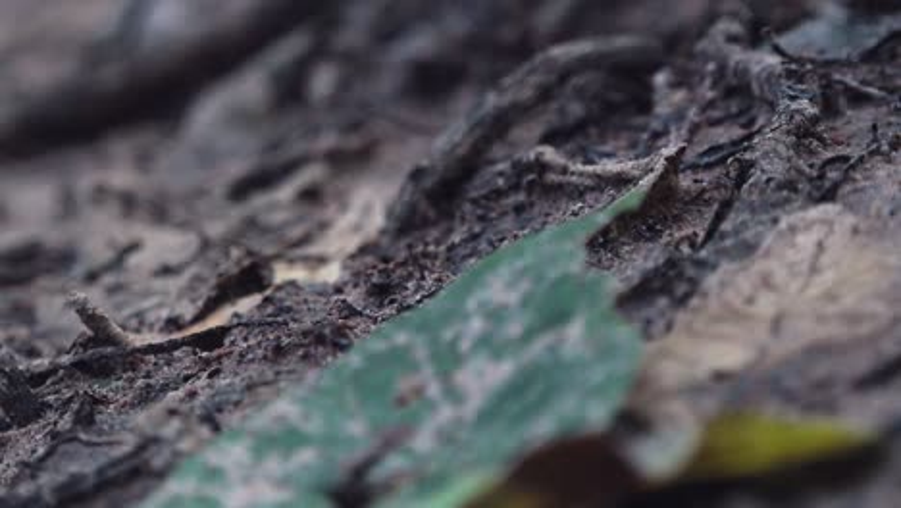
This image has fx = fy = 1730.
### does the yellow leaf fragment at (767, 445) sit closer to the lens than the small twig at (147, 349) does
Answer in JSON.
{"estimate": true}

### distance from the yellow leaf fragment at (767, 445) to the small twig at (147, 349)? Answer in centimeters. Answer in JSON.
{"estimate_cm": 14.3}

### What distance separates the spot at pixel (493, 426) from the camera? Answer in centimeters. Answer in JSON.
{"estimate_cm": 24.6}

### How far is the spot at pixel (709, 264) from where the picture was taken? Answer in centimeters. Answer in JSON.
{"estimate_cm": 28.2}

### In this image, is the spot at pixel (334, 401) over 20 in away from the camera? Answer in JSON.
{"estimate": false}

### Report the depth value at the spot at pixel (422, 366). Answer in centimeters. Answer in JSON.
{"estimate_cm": 26.1}

